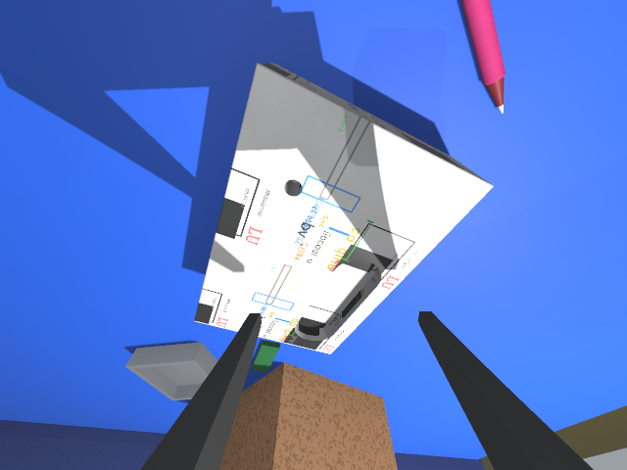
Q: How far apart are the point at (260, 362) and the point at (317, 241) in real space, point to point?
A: 252 millimetres
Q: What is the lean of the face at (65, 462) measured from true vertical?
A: 0 degrees
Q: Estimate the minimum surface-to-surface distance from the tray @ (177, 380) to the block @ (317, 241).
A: 124 millimetres
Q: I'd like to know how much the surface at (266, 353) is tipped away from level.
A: 0 degrees
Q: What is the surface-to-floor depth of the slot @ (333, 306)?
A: 12 millimetres
